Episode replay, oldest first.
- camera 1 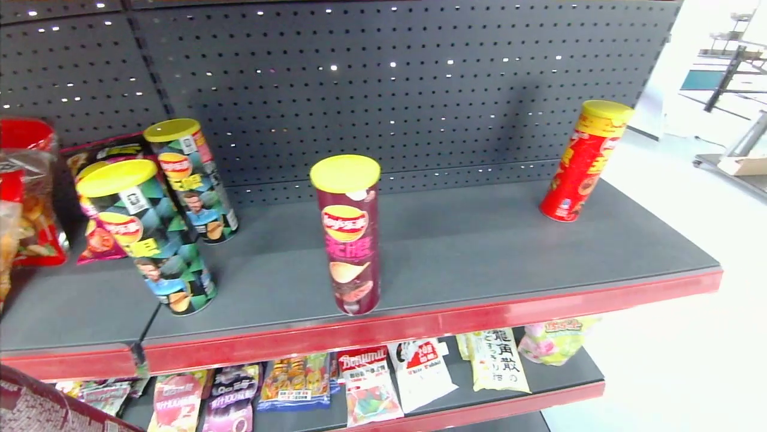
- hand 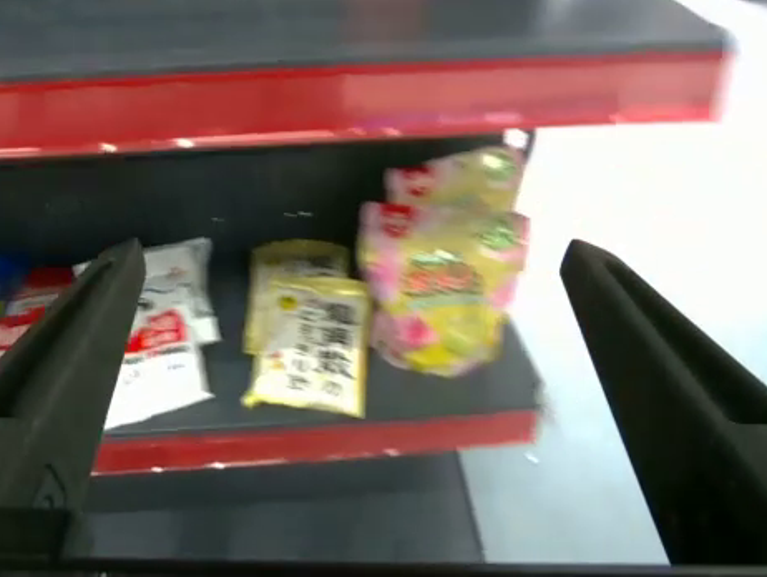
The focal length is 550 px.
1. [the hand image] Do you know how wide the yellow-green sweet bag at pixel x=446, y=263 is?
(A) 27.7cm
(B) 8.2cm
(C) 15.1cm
(C)
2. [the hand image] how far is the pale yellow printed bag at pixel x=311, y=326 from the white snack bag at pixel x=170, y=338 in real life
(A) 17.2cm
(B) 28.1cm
(A)
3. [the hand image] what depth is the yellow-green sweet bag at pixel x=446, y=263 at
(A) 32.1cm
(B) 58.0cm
(B)
